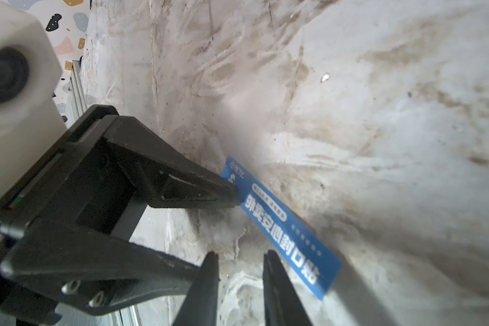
What is the lateral distance, with direction, from the gripper tips to the blue label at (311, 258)? right 2.9 centimetres
What is the depth gap between the gripper fingertips and the blue label, along the approach direction only? 0.5 centimetres
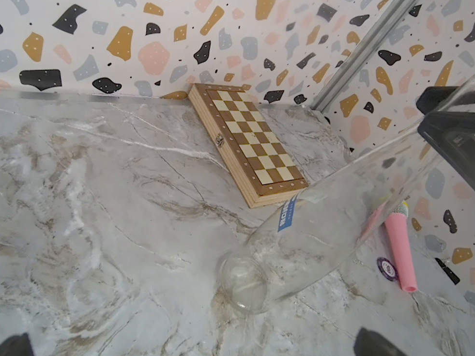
What is the lateral distance, with direction, from the gripper tips to the wooden chessboard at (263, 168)? right 11.2 centimetres
What is the depth gap between the gripper fingertips and the wooden chessboard, along the approach direction only? 40.5 centimetres
